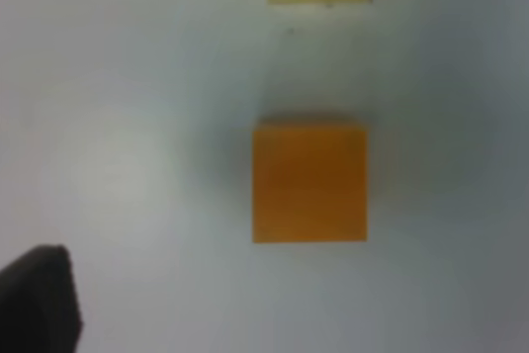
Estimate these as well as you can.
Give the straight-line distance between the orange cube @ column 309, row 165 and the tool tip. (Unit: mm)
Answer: 80 mm
